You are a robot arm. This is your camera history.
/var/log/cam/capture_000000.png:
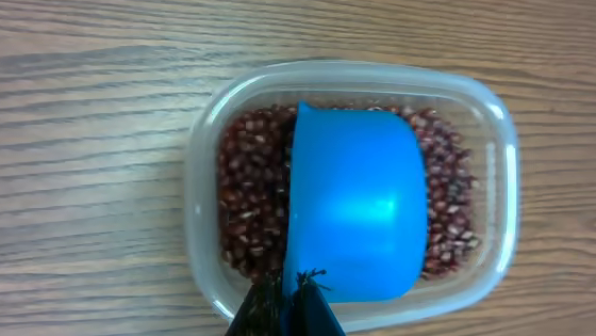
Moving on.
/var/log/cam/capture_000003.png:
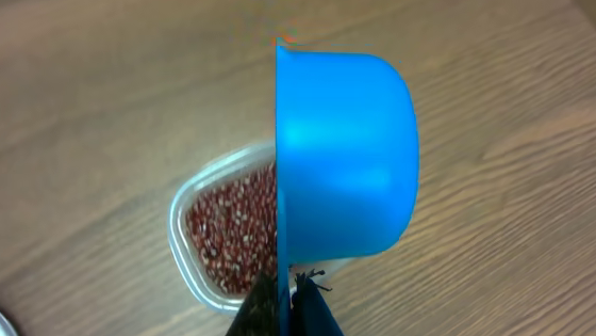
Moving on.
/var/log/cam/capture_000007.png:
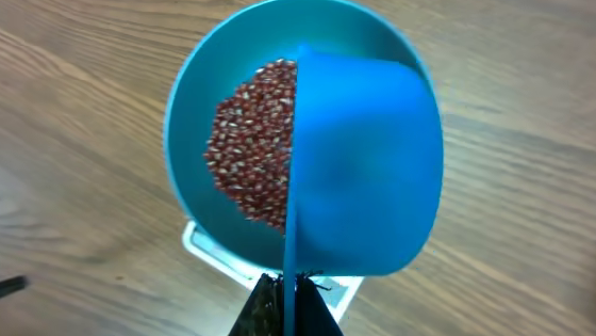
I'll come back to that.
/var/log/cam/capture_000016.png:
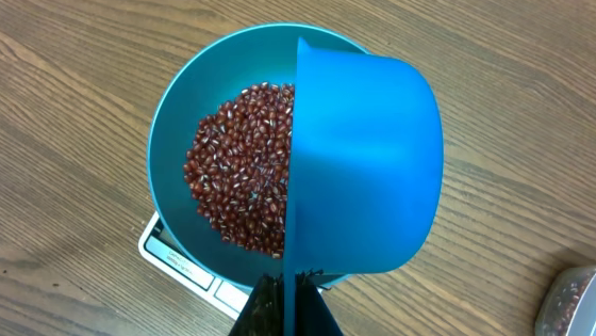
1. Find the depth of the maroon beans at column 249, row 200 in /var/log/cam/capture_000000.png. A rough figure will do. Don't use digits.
Seventeen centimetres.
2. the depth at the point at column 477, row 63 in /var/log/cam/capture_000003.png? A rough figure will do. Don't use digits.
Forty-two centimetres.
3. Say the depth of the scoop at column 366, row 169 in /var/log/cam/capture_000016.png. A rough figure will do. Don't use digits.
Ten centimetres.
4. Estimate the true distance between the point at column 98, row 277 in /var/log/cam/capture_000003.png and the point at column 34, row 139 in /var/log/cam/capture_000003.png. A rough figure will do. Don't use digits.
Fifteen centimetres.
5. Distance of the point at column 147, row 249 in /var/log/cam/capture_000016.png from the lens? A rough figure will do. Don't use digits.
Twenty-nine centimetres.
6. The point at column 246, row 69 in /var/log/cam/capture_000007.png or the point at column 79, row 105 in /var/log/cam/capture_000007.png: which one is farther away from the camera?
The point at column 79, row 105 in /var/log/cam/capture_000007.png.
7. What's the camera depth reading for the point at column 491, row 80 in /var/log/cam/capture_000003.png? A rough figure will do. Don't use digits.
Forty-two centimetres.
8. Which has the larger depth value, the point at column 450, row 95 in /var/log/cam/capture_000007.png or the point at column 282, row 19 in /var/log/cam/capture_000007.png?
The point at column 450, row 95 in /var/log/cam/capture_000007.png.
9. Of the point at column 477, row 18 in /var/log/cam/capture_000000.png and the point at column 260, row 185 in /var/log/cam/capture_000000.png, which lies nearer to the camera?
The point at column 260, row 185 in /var/log/cam/capture_000000.png.
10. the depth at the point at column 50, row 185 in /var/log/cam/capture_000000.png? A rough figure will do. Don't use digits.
Eighteen centimetres.
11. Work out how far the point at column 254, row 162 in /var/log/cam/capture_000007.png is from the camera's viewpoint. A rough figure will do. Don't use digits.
Twenty-five centimetres.
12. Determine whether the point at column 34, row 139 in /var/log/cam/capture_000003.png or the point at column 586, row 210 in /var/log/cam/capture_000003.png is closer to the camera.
The point at column 34, row 139 in /var/log/cam/capture_000003.png.
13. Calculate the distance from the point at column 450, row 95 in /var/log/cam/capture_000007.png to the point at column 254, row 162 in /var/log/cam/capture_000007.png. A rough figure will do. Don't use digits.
Seventeen centimetres.
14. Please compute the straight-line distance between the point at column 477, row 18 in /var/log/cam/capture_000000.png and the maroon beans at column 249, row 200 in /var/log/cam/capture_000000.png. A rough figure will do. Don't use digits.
Twenty-one centimetres.
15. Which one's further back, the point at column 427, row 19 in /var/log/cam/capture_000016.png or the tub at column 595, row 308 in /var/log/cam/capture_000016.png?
The point at column 427, row 19 in /var/log/cam/capture_000016.png.
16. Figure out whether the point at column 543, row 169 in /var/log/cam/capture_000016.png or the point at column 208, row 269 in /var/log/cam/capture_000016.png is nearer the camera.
The point at column 208, row 269 in /var/log/cam/capture_000016.png.
